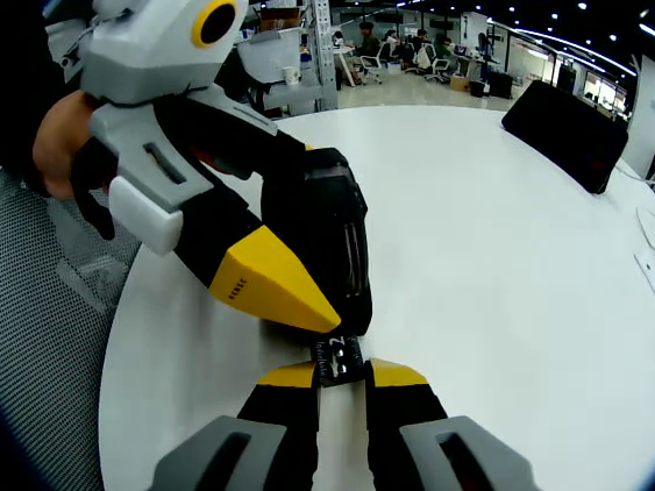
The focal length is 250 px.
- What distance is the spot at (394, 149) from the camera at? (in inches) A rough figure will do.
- 11 inches.
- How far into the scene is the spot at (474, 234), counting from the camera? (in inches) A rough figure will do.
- Depth: 7 inches.
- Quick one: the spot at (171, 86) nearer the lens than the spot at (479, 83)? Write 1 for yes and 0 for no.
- 1
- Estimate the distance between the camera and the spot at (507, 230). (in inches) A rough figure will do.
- 7 inches from the camera.
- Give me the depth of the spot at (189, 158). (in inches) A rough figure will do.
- It's about 3 inches away.
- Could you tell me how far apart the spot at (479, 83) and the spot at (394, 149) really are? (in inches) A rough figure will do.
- 174 inches
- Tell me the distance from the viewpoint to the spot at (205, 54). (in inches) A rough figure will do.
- 3 inches.
